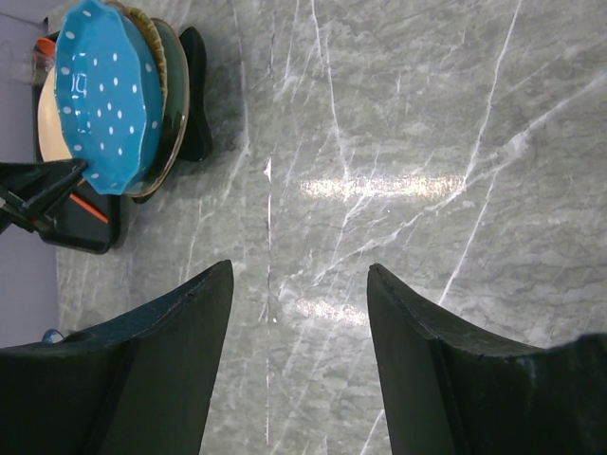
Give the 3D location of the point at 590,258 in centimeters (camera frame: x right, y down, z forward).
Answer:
(19.0, 2.2, 25.0)

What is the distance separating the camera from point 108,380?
2.39 inches

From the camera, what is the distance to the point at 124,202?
547mm

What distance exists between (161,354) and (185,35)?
402mm

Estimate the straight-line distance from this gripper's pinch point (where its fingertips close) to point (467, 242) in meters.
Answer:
0.193

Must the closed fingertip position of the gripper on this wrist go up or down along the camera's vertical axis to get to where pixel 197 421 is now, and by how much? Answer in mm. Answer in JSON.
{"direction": "down", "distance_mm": 37}

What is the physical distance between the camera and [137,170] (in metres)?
0.373

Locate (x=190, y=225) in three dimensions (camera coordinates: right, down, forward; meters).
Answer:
(-0.152, -0.001, 0.471)

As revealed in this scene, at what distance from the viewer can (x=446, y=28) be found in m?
0.292

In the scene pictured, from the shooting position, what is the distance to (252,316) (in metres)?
0.421

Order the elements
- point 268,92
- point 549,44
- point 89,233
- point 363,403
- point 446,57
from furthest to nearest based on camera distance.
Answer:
point 89,233, point 268,92, point 363,403, point 446,57, point 549,44

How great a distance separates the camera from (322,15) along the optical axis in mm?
351

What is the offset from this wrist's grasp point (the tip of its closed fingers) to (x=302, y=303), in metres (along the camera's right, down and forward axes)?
(-0.003, 0.062, 0.234)

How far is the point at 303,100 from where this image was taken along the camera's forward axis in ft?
1.208

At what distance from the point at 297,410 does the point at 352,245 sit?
192mm

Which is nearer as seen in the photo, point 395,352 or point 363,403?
point 395,352

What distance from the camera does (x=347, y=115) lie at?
343 millimetres

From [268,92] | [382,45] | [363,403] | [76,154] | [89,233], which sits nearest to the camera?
[382,45]

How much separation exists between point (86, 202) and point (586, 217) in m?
0.654

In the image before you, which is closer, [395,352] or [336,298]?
[395,352]

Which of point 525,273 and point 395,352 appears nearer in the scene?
point 395,352

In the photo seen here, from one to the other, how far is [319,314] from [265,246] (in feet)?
0.307

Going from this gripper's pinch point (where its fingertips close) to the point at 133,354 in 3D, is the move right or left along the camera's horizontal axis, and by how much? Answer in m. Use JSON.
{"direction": "left", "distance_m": 0.027}

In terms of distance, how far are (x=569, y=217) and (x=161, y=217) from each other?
1.485 ft

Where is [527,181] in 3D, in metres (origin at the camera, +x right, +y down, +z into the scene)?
(0.158, -0.032, 0.268)

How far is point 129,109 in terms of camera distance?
37.9 centimetres

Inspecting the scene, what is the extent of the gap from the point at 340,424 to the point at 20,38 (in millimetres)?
813
